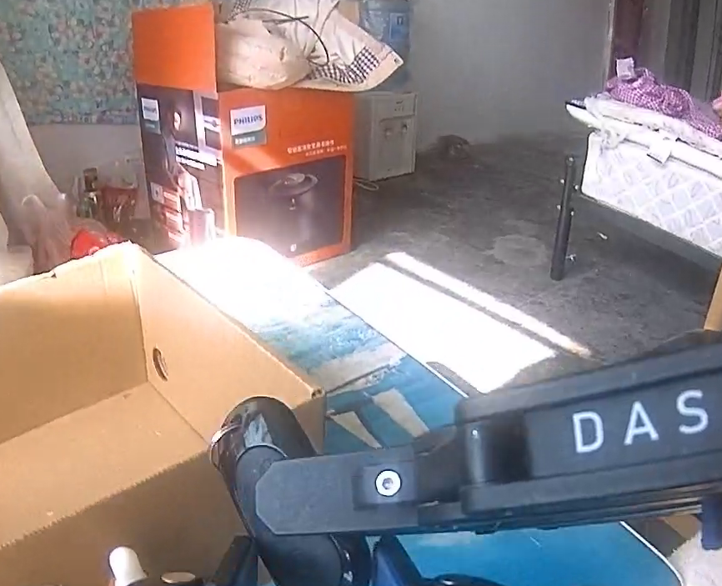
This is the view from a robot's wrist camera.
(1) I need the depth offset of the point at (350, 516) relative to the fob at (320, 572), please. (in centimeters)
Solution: -3
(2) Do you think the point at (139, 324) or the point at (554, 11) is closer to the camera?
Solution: point at (139, 324)
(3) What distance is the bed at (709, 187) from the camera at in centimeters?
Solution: 131
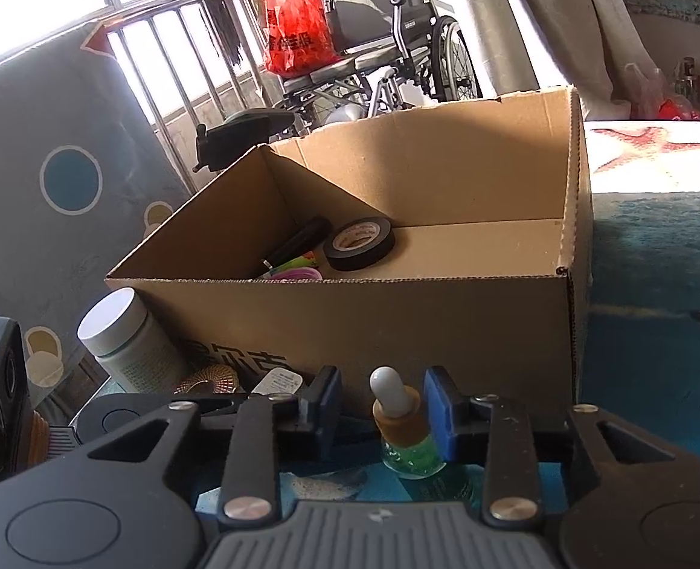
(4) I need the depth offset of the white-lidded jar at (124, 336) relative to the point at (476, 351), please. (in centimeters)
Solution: 8
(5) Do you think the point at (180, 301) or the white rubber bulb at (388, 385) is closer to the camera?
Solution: white rubber bulb at (388, 385)
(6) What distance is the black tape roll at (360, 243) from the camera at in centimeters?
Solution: 43
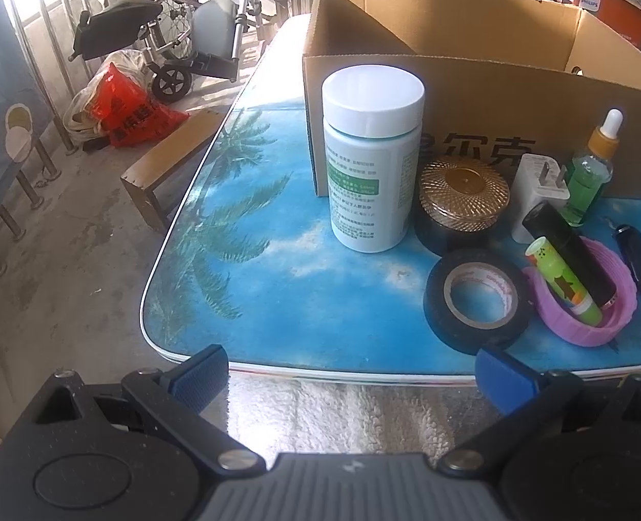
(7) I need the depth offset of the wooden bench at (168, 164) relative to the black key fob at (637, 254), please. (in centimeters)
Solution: 61
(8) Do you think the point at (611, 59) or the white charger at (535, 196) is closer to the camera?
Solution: white charger at (535, 196)
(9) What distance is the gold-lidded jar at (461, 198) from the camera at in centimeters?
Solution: 21
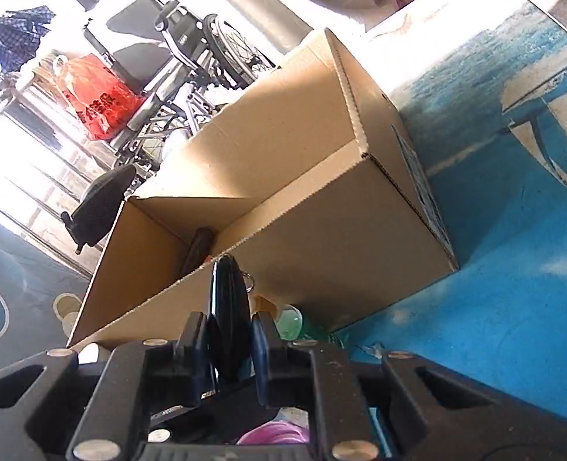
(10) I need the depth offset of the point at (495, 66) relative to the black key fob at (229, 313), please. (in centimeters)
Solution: 23
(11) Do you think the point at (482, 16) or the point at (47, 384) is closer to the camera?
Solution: point at (47, 384)
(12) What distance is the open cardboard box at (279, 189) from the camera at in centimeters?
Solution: 49
